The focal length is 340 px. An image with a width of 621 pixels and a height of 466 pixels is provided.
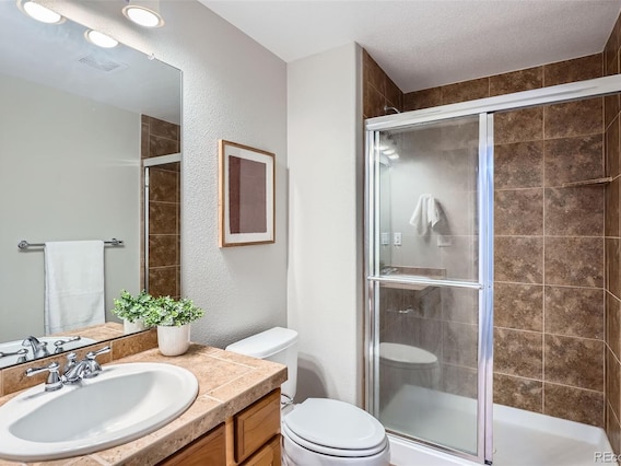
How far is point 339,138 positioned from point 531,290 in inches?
68.4

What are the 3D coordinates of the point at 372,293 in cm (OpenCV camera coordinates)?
(39, 38, 210)

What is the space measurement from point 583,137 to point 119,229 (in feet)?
9.08

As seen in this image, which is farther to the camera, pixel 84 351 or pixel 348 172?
pixel 348 172

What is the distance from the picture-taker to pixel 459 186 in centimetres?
186

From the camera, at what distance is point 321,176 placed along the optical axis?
212 centimetres

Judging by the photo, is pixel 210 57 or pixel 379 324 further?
pixel 379 324

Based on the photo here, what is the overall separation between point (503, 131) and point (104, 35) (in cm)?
249

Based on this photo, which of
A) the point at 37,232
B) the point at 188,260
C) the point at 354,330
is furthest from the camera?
the point at 354,330

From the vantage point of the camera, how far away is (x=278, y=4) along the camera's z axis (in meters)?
1.66

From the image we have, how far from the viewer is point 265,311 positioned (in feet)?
6.82

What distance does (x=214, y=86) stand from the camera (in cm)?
175

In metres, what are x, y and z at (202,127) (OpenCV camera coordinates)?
(-0.53, -0.52, 1.69)

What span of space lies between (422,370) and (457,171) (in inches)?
46.6

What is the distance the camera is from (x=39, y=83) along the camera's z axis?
3.80 feet

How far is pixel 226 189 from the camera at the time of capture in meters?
1.79

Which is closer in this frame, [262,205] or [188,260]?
[188,260]

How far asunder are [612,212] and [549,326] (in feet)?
2.86

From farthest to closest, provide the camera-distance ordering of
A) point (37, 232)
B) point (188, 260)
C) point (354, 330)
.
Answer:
point (354, 330), point (188, 260), point (37, 232)

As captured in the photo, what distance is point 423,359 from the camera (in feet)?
6.63

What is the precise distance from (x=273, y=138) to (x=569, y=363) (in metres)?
2.48

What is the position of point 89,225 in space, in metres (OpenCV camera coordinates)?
(-0.84, -0.03, 1.30)

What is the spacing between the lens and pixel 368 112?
83.8 inches
